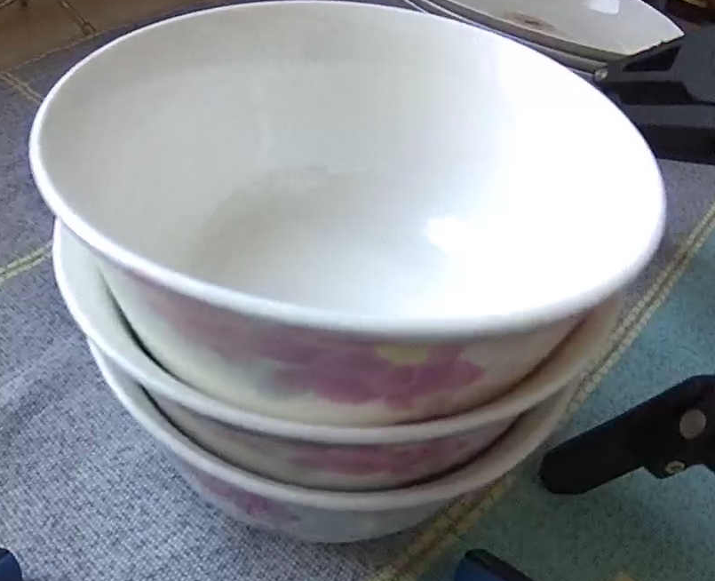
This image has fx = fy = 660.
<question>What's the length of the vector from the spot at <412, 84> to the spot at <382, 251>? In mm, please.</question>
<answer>42 millimetres</answer>
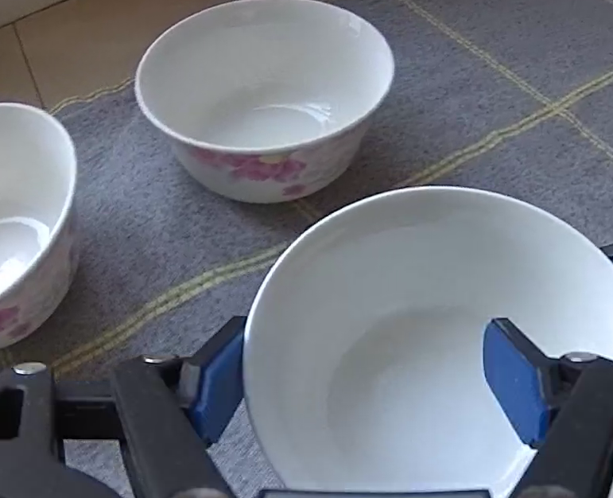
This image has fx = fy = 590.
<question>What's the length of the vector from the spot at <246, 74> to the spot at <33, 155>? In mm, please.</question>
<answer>113 millimetres</answer>
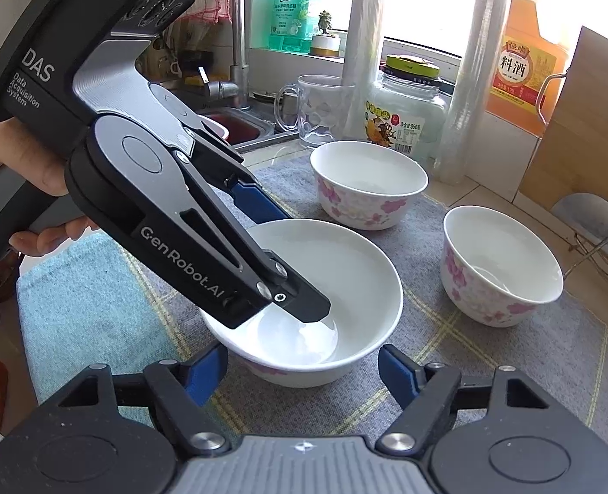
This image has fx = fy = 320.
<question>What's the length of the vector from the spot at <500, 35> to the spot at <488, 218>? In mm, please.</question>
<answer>240 millimetres</answer>
